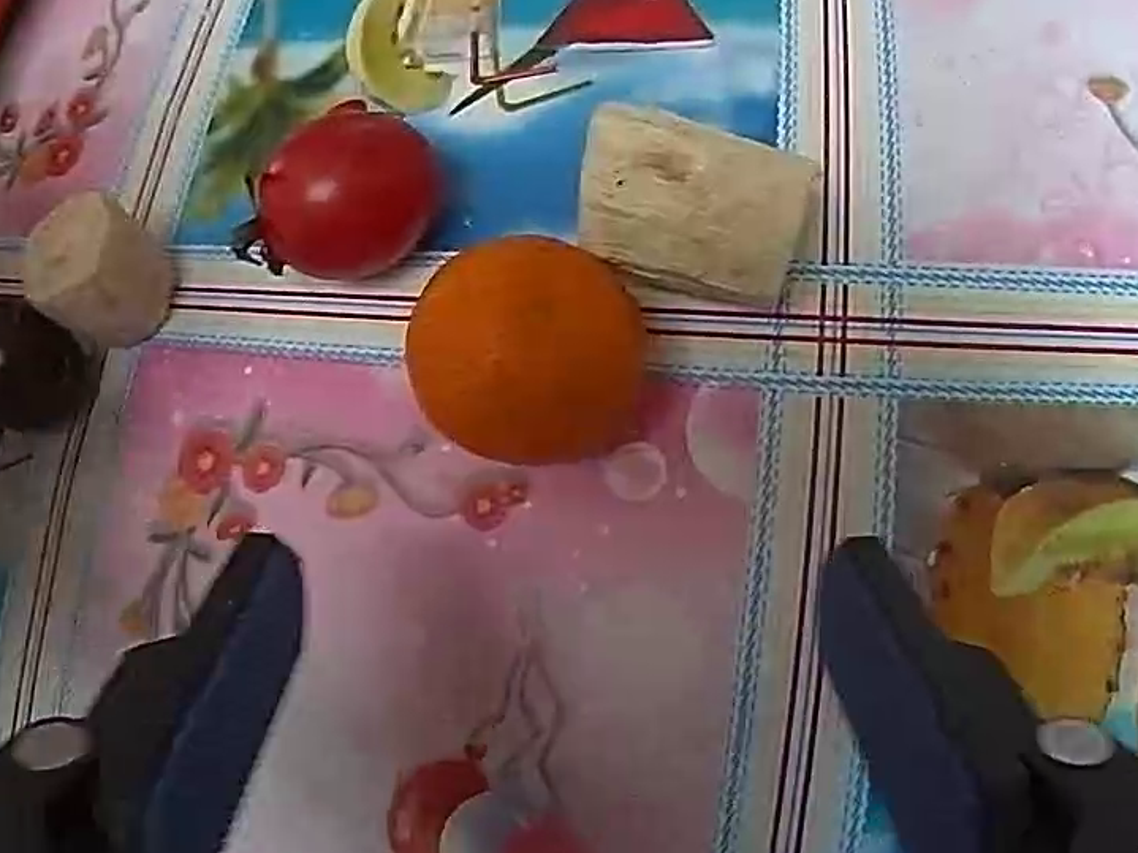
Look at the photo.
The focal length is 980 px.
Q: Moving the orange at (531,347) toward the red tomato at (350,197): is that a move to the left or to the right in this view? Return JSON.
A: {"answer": "left"}
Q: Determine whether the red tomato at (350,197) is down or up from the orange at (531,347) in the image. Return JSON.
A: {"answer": "up"}
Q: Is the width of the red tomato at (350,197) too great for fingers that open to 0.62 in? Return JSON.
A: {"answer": true}
